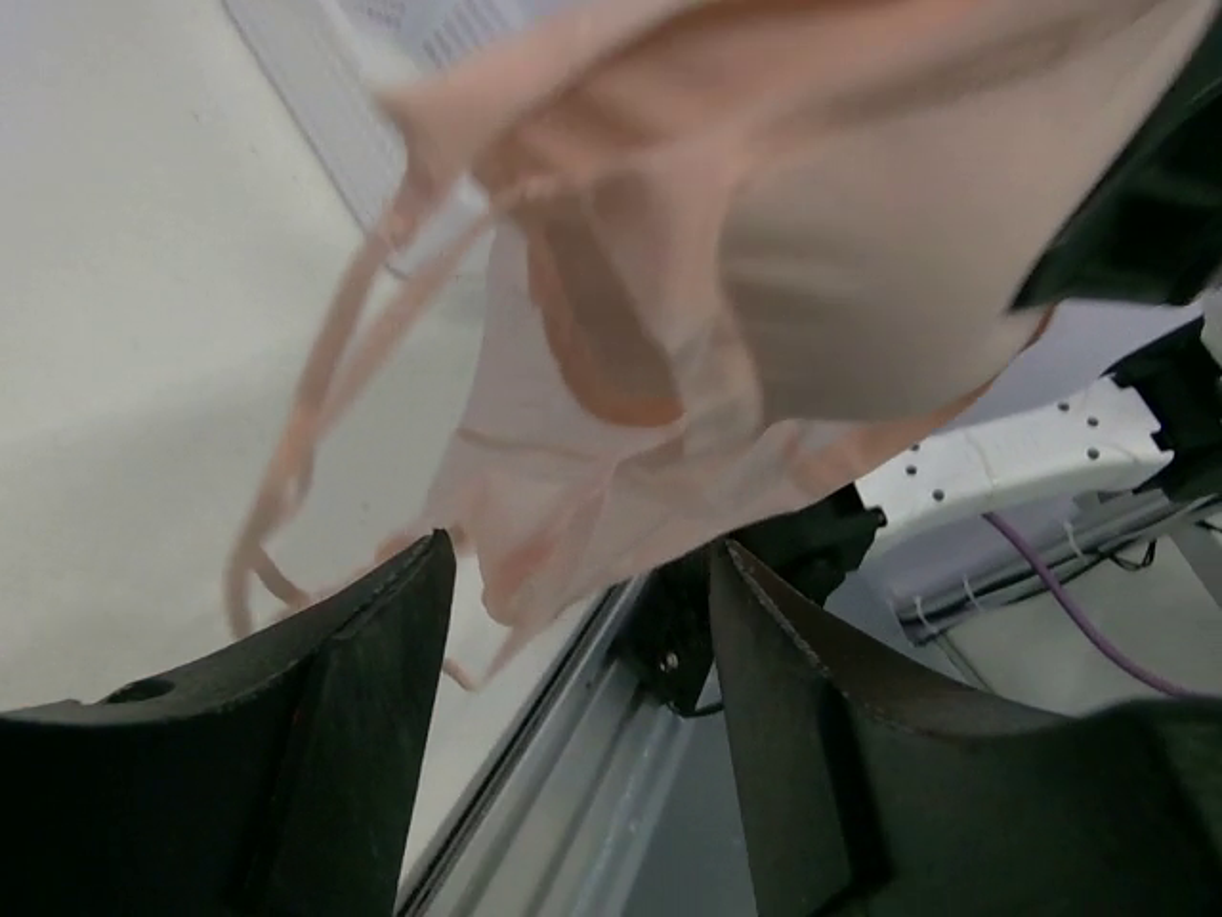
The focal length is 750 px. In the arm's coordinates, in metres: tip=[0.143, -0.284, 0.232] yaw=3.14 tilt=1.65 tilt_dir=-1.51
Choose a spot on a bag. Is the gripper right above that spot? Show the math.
Bag: at (774, 214)
Going straight down, the gripper lands at: (176, 837)
Gap right in the picture: about -0.020 m (as if seen from straight overhead; perspective puts the point's pixel right of the landing spot)
Gap up in the picture: about 0.013 m
Picture right, in the arm's axes = (cos(yaw), sin(yaw)) = (cos(3.14), sin(3.14)) = (-1.000, 0.002)
Picture up, in the arm's axes = (-sin(yaw), cos(yaw)) = (-0.002, -1.000)
Move = gap right * picture right + gap up * picture up = -0.020 * (-1.000, 0.002) + 0.013 * (-0.002, -1.000) = (0.020, -0.013) m
Target = tip + move = (0.143, -0.284) + (0.020, -0.013) = (0.163, -0.297) m
Distance to move = sqrt(0.020^2 + (-0.013)^2) = 0.024 m
Lined up (within 0.02 m)? 0.024 >= 0.02, so no
